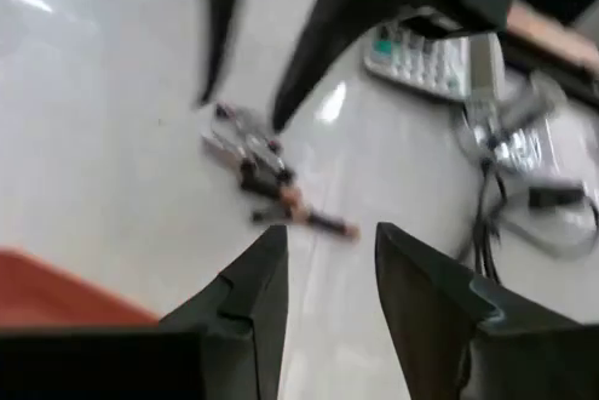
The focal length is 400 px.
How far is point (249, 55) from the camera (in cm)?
37.8
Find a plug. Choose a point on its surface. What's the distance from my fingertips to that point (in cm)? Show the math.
Where the fingertips would meet: pixel (330, 249), depth ~ 10.9 cm
Plug: pixel (548, 195), depth ~ 37.4 cm
Ahead = object depth - fingertip depth = 37.4 - 10.9 = 26.5 cm
Right of the fingertips ~ 23.3 cm
Down from the fingertips ~ -0.5 cm
Total distance = sqrt(ahead**2 + right**2 + down**2) = sqrt(26.5**2 + 23.3**2 + (-0.5)**2) = 35.3 cm
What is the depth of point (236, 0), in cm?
13.6
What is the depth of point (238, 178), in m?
0.302
